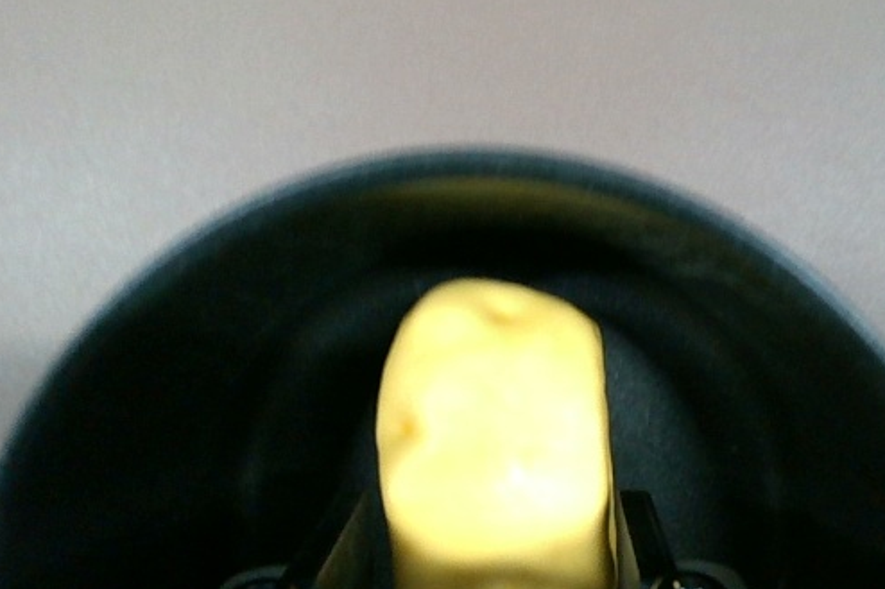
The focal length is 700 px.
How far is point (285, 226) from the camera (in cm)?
12.0
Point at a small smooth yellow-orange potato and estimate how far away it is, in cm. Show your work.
Position in the image: (495, 469)
Edge pixels: (382, 491), (611, 474)
Size in pixels = √((611 - 382)² + (491 - 474)²) = 230 px
Physical size ≈ 4.3 cm
Distance = focal length × physical size / size in pixels = 700 × 4.3 / 230 = 13.1 cm
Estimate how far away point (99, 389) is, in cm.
12.0
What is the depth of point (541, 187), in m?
0.12
